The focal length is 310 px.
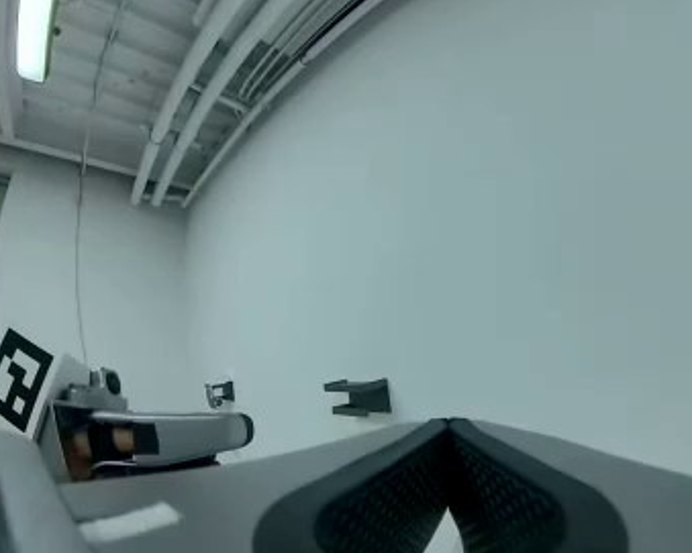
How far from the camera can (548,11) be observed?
20.34 inches

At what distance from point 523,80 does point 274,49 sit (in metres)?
1.295

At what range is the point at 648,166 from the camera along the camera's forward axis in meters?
0.350

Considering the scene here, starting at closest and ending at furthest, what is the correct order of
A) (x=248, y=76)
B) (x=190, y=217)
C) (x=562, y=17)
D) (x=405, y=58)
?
(x=562, y=17)
(x=405, y=58)
(x=248, y=76)
(x=190, y=217)

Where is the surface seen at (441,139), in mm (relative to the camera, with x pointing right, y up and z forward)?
(231, 360, 736)

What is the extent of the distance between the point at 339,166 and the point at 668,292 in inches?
39.73

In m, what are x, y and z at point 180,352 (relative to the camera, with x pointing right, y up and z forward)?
(-1.351, -0.588, 2.525)

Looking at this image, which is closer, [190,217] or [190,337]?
[190,337]

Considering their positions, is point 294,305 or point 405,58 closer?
point 405,58

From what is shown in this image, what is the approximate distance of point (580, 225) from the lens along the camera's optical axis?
17.73 inches

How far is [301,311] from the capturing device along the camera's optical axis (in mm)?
1150

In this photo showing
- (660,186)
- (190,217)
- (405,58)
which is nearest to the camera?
(660,186)

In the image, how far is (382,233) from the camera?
2.830ft

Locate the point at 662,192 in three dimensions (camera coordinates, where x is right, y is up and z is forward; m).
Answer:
(0.523, 0.151, 0.330)

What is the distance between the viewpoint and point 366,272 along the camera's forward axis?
0.899m

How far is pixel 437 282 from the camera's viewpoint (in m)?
0.702

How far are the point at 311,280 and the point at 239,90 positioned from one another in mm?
1249

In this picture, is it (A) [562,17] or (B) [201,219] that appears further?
(B) [201,219]

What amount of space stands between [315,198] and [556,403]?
1.001 metres

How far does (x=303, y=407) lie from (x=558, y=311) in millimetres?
932

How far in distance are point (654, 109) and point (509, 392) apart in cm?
64.9

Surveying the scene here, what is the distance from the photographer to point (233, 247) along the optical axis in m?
1.743

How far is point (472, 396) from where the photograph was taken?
603 millimetres
